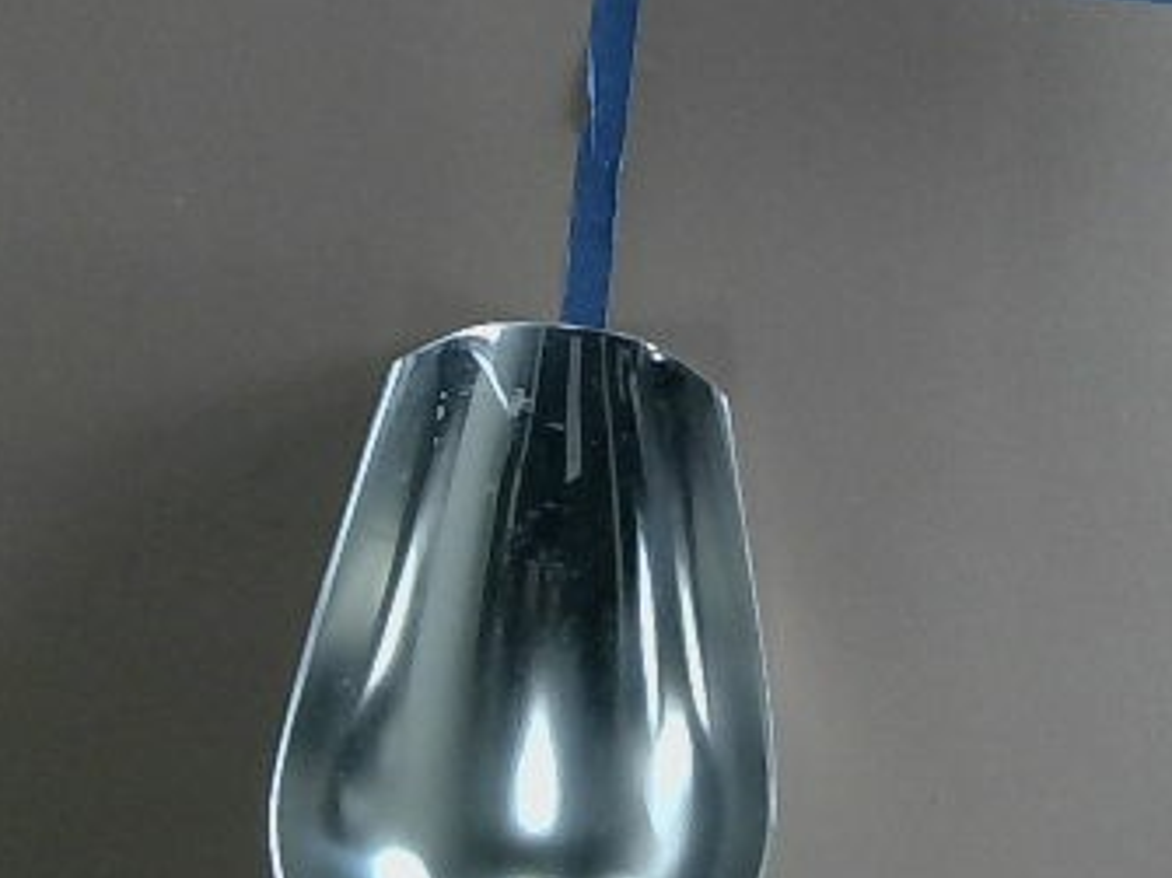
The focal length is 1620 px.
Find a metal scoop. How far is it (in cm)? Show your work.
Pixel: (519, 827)
Edges: (282, 754), (763, 850)
Size in the image = √((763 - 282)² + (850 - 754)²) = 490 px
Real size ≈ 9.7 cm
Distance from the camera = focal length · real size / size in the image = 1620 · 9.7 / 490 = 32.1 cm
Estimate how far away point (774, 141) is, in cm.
35.5
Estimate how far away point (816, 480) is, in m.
0.356
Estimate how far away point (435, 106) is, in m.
0.351
